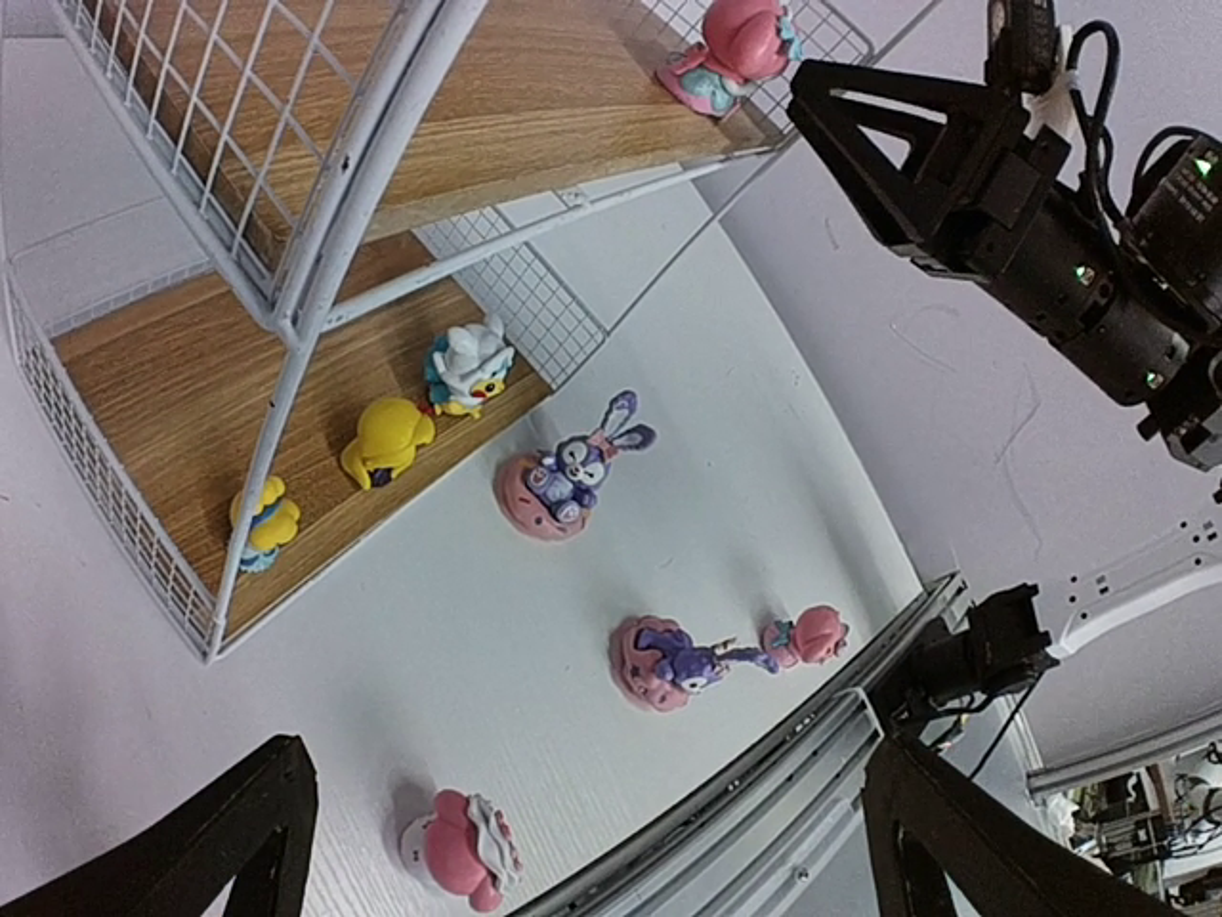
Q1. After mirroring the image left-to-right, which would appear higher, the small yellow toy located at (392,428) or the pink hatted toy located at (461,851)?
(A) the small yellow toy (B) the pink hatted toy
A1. A

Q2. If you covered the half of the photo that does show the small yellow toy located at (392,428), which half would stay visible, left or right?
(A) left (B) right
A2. B

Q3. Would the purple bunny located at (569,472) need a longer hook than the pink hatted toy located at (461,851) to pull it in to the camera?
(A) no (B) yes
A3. B

